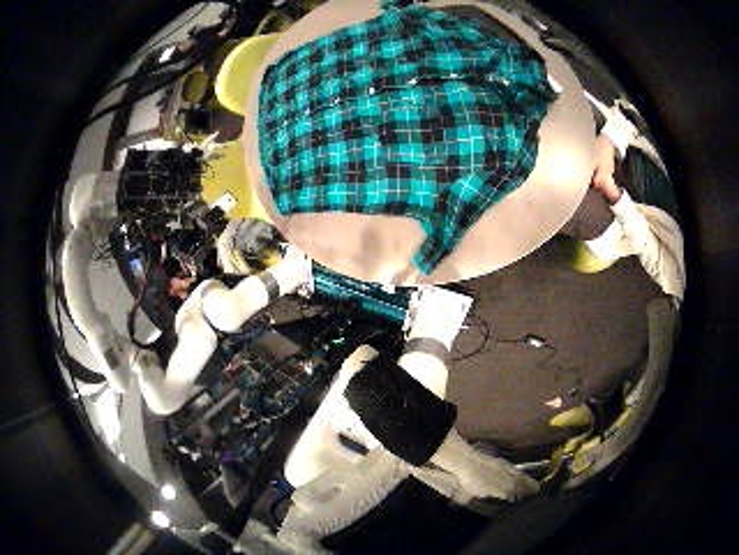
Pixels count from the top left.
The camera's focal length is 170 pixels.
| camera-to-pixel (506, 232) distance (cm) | 22.9 |
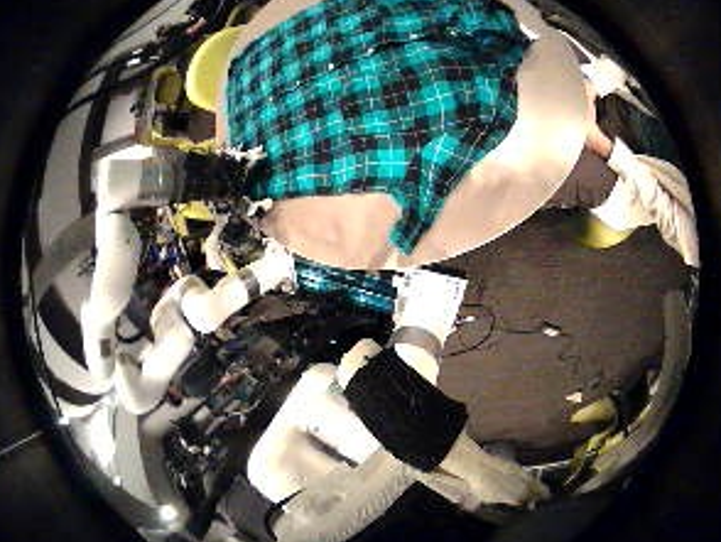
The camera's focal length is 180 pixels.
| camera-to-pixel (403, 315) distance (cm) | 34.5 |
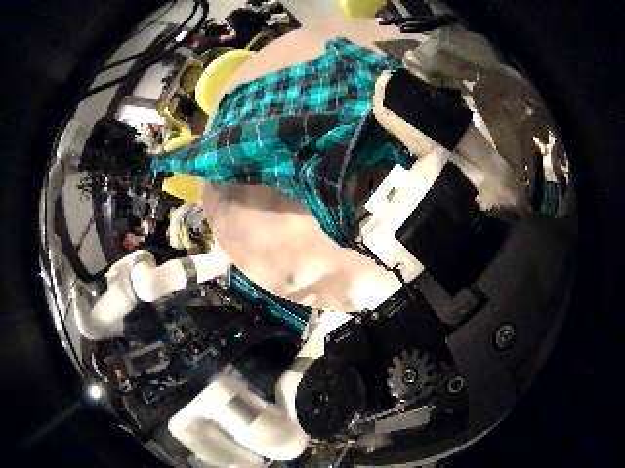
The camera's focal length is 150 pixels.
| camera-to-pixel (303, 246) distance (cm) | 28.7 |
